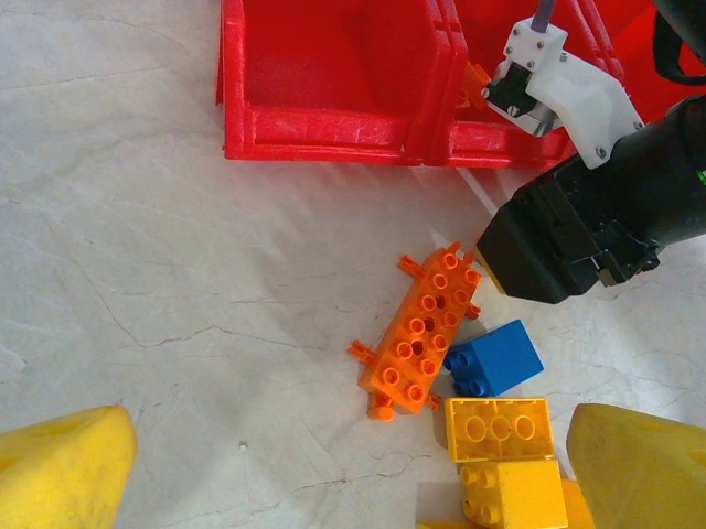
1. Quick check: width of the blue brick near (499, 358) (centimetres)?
about 3.2 centimetres
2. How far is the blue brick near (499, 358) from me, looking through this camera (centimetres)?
about 23.6 centimetres
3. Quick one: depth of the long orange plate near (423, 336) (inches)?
about 9.5 inches
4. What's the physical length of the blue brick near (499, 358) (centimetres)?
about 4.9 centimetres
